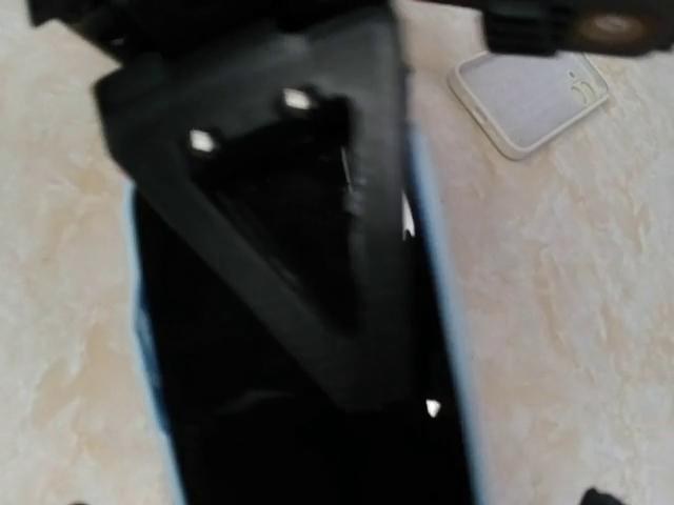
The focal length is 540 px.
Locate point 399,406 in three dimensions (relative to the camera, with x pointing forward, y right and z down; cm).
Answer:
(11.4, 1.5, 3.3)

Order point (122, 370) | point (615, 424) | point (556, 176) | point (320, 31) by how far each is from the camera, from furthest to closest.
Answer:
point (556, 176) → point (615, 424) → point (122, 370) → point (320, 31)

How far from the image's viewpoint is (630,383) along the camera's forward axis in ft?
1.024

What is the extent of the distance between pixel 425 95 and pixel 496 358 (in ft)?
0.549

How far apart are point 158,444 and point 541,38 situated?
199 millimetres

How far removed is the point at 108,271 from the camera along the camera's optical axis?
224mm

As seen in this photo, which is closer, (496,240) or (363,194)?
(363,194)

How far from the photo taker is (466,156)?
324 millimetres

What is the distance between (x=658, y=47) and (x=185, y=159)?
12.3 cm

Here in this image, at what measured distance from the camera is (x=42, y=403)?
0.196 m

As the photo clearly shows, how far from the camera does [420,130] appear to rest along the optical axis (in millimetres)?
318

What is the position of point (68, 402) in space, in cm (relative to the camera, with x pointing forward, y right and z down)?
(20.0, -10.6, 6.1)

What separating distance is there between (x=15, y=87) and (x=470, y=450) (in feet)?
0.843

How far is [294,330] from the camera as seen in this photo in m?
0.111

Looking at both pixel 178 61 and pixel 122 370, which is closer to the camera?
pixel 178 61

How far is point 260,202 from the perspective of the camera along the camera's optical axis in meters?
0.123

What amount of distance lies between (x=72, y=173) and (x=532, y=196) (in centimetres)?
26.9

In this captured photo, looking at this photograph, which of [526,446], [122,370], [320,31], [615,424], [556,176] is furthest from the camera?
[556,176]

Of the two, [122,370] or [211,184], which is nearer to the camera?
[211,184]

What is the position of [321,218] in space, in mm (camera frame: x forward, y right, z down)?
(121, -2, -8)

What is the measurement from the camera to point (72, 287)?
21.6 centimetres

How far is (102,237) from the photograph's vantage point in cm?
22.9

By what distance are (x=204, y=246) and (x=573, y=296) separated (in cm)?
27.5
